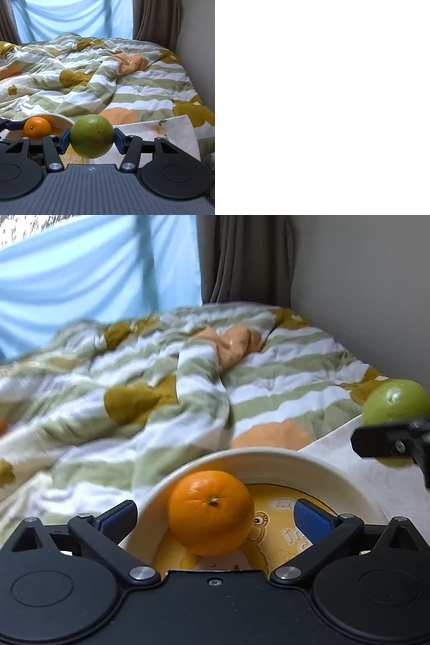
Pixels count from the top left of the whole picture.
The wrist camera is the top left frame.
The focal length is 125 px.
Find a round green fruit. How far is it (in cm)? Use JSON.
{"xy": [92, 138], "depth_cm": 11.0}
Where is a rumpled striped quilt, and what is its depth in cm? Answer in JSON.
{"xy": [89, 81], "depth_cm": 54.9}
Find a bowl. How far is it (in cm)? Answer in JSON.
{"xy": [63, 118], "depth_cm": 23.6}
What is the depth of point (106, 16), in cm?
105.5
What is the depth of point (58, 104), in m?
0.550
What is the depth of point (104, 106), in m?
0.511
